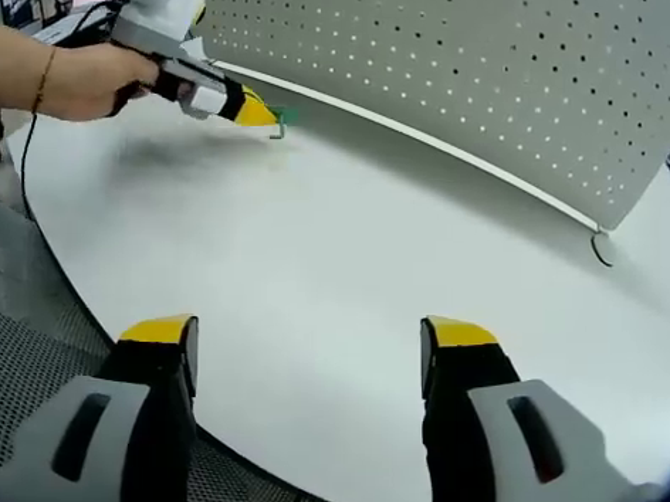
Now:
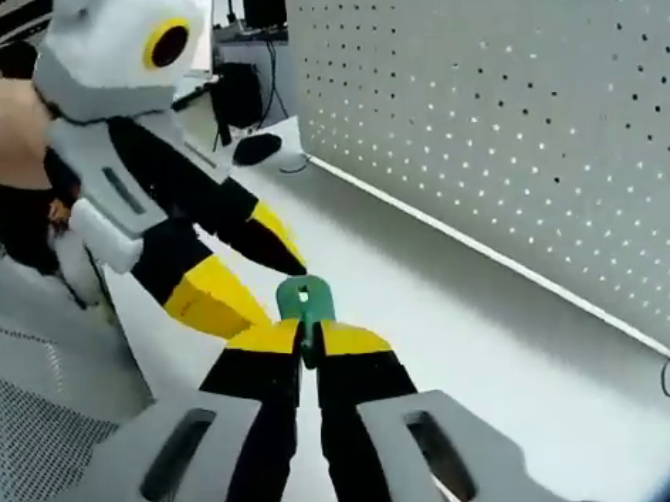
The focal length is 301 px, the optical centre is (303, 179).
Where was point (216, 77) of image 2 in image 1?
hidden
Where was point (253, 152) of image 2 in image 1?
hidden
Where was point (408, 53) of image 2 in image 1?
out of view
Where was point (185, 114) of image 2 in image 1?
hidden
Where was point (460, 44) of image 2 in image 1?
out of view
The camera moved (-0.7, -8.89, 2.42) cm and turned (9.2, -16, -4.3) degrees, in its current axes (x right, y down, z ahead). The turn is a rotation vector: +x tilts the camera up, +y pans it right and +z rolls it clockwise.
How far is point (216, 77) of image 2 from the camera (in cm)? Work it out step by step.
Match in image 1: hidden, so can't triangulate
Estimated depth ~ 66.9 cm
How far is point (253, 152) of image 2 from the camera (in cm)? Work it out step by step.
Match in image 1: hidden, so can't triangulate
Estimated depth ~ 55.2 cm
